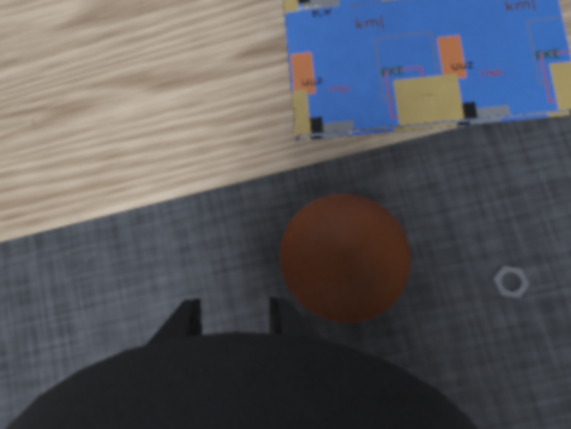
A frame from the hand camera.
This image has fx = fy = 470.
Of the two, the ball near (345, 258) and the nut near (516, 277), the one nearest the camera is the ball.
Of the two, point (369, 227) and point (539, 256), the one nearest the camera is point (369, 227).
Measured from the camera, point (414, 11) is 12 inches away.
